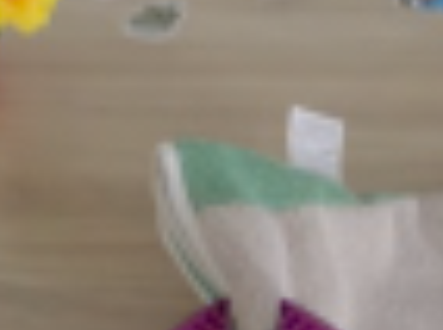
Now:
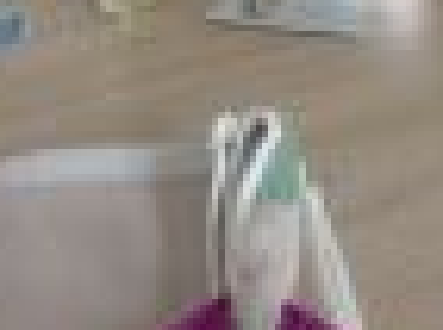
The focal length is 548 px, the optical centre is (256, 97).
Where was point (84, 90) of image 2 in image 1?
out of view
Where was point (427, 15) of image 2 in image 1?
out of view
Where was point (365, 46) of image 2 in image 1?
out of view
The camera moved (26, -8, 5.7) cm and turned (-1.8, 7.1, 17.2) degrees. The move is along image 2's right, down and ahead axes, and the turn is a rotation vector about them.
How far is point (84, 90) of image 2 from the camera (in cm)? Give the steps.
In image 1: out of view, so can't triangulate
Depth by eye: about 33.1 cm
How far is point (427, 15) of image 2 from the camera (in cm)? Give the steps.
In image 1: out of view, so can't triangulate
Depth by eye: about 33.5 cm
